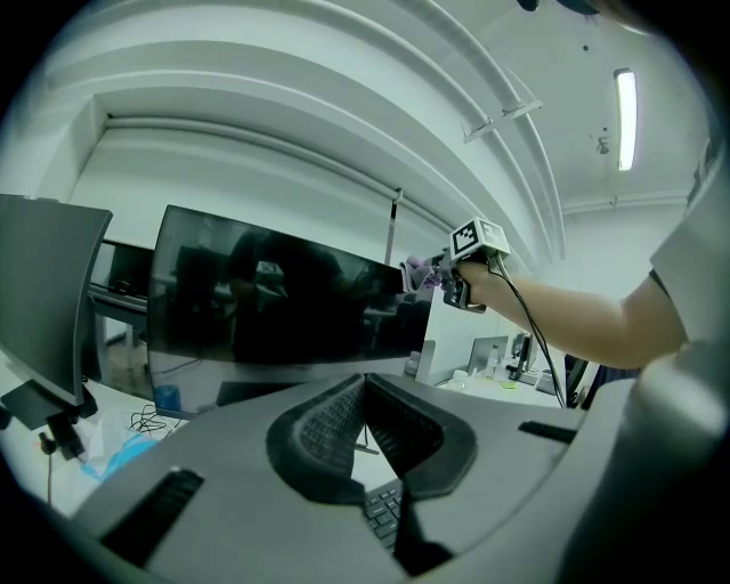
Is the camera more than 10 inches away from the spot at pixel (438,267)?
yes
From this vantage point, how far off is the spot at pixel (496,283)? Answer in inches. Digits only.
9.9
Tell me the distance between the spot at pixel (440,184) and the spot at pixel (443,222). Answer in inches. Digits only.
13.7
